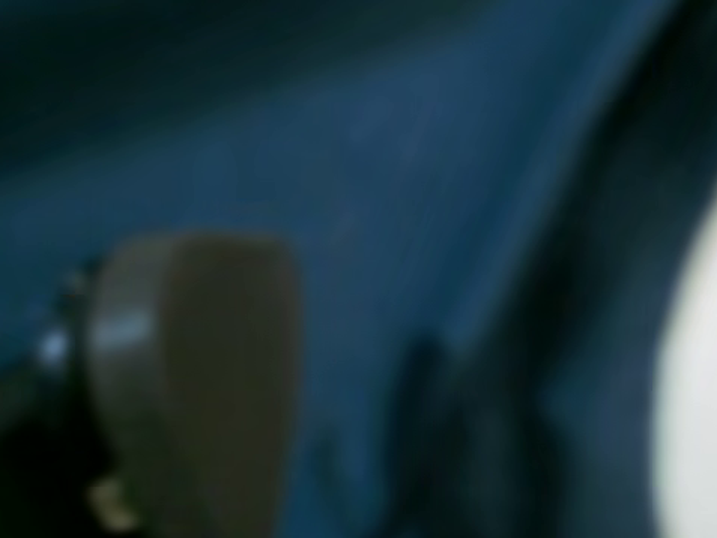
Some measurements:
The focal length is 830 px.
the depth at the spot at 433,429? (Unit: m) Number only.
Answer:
0.15
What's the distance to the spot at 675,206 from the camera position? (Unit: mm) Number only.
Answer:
151
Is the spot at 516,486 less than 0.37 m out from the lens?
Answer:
yes
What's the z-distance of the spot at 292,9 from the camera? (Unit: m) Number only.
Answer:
0.15
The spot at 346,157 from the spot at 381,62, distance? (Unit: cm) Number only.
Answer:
2
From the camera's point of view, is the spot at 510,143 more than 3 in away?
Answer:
yes
